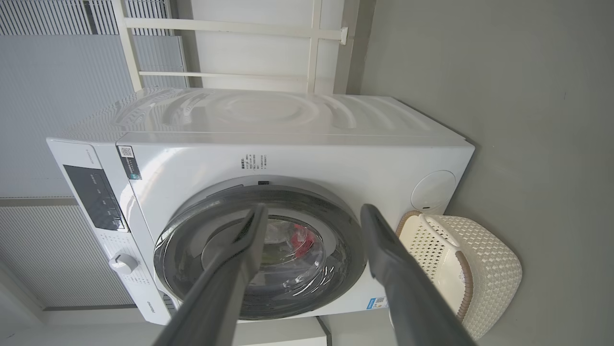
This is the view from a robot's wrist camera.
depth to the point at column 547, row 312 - 13.4 inches.
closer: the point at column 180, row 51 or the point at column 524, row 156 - The point at column 524, row 156.
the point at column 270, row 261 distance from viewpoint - 25.7 inches.
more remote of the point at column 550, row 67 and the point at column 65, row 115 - The point at column 65, row 115.
